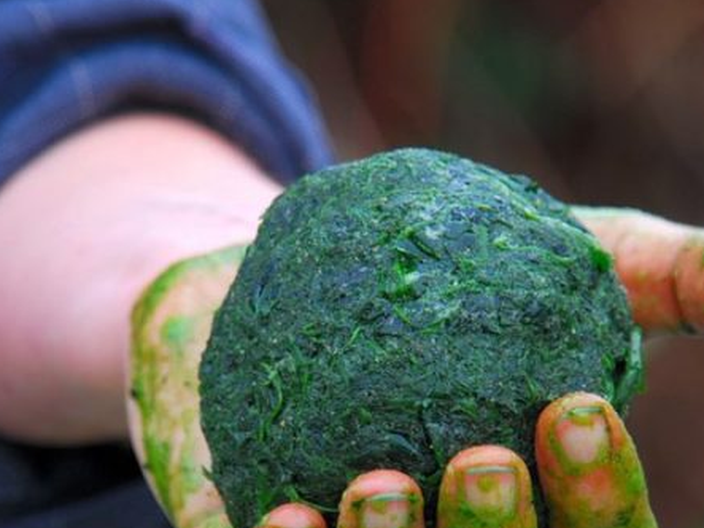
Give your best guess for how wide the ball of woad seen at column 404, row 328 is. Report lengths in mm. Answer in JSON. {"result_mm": 77}
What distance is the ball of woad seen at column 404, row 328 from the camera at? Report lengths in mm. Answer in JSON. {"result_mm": 387}
